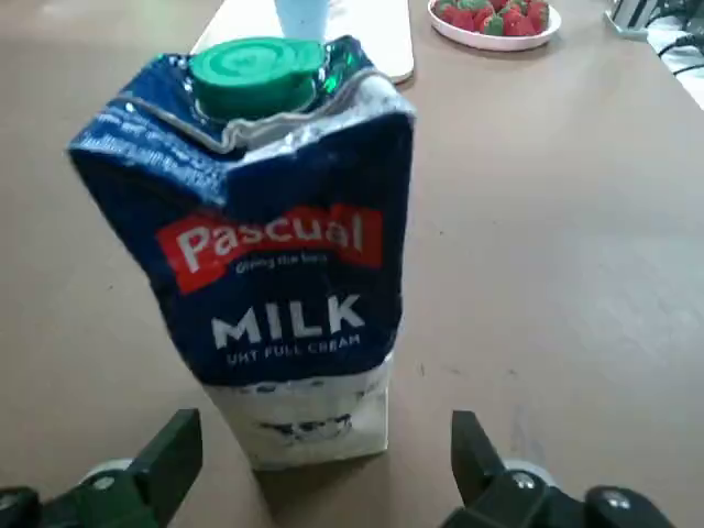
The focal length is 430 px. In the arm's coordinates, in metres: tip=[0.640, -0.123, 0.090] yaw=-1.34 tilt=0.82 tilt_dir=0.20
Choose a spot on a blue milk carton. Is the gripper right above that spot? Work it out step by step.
Blue milk carton: pixel (274, 253)
Where the gripper would land: (330, 414)
Gap right in the image ≈ -0.014 m
Gap up in the image ≈ 0.015 m
Image right, in the arm's axes = (cos(yaw), sin(yaw)) = (cos(-1.34), sin(-1.34)) = (0.229, -0.973)
Image up, in the arm's axes = (-sin(yaw), cos(yaw)) = (0.973, 0.229)
Move = gap right × image right + gap up × image up = -0.014 × (0.229, -0.973) + 0.015 × (0.973, 0.229) = (0.011, 0.017) m
Target = tip + move = (0.640, -0.123) + (0.011, 0.017) = (0.651, -0.106) m
Length of the move = √(0.011² + 0.017²) = 0.02025 m
Lined up (within 0.02 m)? 0.02025 ≥ 0.02, so no
